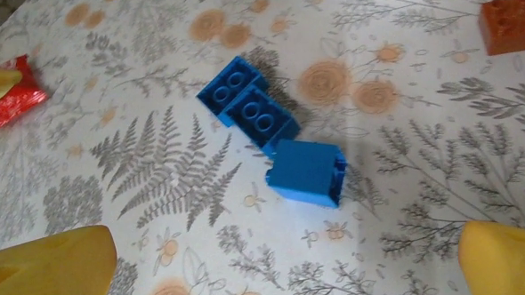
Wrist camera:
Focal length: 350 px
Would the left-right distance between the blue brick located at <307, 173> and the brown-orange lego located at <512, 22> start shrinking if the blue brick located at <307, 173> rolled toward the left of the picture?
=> no
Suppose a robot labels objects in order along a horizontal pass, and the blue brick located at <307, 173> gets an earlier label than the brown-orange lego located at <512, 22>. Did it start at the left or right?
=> left
